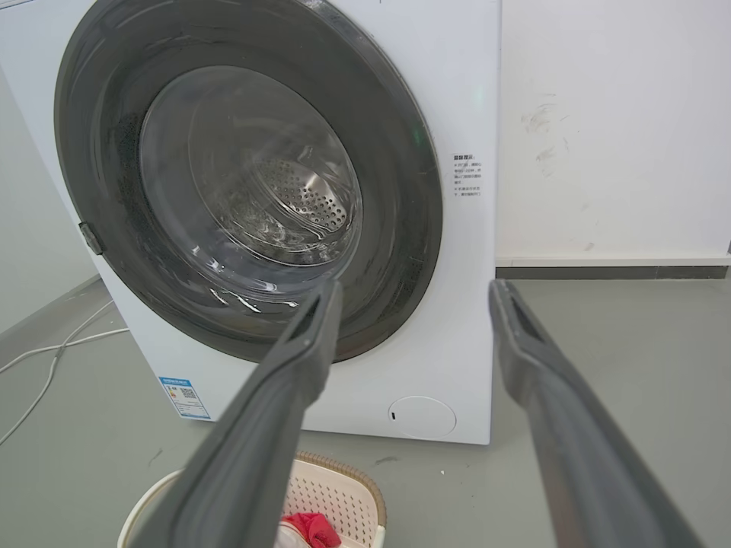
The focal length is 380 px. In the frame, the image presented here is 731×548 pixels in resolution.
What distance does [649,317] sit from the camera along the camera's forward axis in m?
0.871

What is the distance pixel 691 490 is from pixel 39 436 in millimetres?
1292

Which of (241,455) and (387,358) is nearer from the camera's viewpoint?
(241,455)

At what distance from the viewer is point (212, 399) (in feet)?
2.445

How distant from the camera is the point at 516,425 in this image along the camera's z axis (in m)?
0.689

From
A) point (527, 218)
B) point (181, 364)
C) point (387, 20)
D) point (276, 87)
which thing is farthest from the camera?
point (527, 218)

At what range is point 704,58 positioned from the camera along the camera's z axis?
724mm

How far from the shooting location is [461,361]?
0.547 meters

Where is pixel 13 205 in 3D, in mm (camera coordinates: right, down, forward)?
(-1018, -200, 1157)

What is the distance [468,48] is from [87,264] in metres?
1.494

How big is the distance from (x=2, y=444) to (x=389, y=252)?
1023 millimetres

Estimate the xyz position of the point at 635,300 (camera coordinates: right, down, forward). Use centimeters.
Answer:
(72.8, 7.2, 93.6)

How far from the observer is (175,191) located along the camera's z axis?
56.7 cm

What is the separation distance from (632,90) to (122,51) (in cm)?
97.3

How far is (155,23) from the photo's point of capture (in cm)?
38.7

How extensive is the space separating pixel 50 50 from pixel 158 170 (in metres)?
0.171

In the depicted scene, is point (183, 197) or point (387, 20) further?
point (183, 197)

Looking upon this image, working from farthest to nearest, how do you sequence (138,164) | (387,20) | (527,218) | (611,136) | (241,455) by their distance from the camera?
1. (527,218)
2. (611,136)
3. (138,164)
4. (387,20)
5. (241,455)

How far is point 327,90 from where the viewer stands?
379 millimetres

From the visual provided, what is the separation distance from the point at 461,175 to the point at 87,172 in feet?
1.544

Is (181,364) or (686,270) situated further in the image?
(686,270)

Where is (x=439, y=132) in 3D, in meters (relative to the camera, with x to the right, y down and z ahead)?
(0.078, -0.151, 0.391)

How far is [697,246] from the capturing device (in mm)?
917
